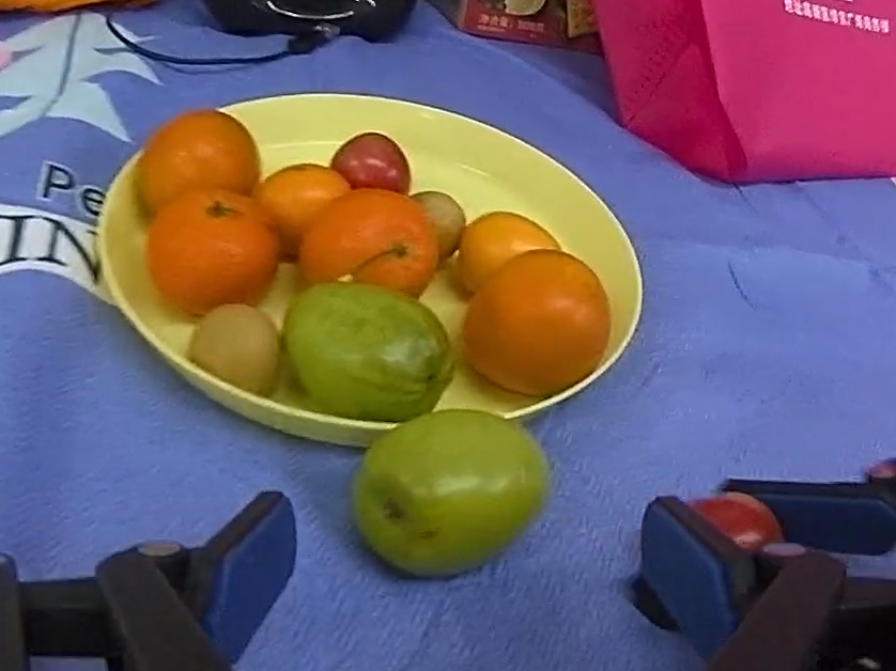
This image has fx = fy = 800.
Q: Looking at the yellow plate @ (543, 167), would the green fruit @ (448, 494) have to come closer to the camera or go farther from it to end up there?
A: Farther
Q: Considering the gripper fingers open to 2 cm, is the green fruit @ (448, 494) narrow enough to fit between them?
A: No
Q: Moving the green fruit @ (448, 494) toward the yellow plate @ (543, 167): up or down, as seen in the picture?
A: Up
